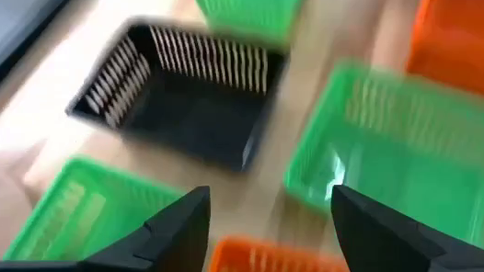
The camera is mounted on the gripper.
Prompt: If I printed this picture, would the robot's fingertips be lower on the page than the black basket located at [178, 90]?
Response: yes

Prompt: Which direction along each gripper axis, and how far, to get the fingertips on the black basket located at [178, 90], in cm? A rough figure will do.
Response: left: 8, up: 1, forward: 21

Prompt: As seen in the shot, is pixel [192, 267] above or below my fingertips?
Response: below

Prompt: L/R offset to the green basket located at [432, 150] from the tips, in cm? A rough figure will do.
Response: right: 15

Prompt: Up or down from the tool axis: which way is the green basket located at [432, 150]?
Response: down

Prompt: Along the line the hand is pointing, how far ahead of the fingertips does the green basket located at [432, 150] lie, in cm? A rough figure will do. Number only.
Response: 14

